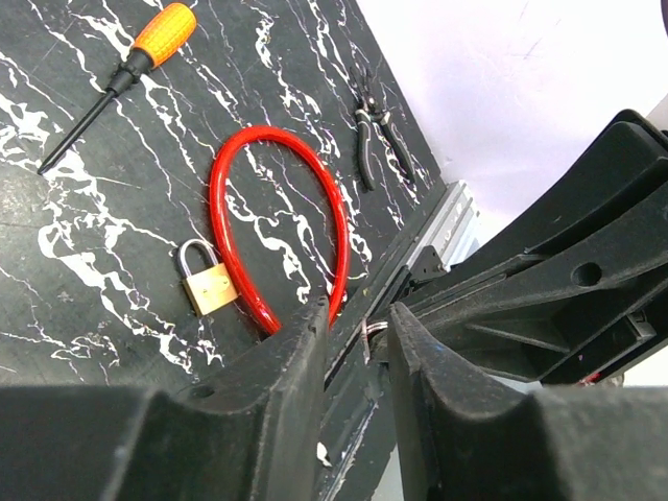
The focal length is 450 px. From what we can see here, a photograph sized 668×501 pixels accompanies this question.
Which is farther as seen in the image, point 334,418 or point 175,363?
point 334,418

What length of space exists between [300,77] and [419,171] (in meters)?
0.240

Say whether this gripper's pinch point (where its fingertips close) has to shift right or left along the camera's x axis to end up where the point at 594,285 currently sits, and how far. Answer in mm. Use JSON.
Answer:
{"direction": "right", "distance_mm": 79}

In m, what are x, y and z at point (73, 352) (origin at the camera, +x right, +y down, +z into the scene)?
(-0.161, 0.063, 0.287)

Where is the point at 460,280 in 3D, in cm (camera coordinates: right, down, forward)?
(4.7, 1.1, 16.3)

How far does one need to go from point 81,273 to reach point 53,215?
0.041m

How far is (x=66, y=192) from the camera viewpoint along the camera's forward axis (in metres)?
0.305

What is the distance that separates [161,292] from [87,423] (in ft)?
1.063

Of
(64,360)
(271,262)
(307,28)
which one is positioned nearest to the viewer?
(64,360)

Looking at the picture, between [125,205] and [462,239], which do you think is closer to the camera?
[125,205]

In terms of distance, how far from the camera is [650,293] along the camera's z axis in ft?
0.478

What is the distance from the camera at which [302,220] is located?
0.463 metres

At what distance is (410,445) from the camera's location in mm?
82

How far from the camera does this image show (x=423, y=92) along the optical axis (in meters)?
0.694

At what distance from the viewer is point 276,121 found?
1.532ft

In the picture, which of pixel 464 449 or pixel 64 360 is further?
pixel 64 360

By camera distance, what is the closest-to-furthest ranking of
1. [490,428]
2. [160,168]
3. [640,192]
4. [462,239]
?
[490,428] → [640,192] → [160,168] → [462,239]

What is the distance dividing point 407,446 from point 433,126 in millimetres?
688

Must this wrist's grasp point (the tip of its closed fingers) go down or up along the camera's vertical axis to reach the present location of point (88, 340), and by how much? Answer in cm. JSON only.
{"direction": "down", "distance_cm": 3.8}

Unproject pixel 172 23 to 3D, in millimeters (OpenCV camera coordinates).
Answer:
(-127, -181, 366)

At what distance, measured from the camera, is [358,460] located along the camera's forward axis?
0.445 m

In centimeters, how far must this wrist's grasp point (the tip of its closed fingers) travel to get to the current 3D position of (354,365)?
34.4

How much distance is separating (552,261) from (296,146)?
13.88 inches

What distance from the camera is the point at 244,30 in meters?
0.461

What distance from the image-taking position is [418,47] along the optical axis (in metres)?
0.661

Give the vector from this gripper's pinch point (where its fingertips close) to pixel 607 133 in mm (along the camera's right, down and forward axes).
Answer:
(89, -60, 3)

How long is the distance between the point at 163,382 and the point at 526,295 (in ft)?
0.873
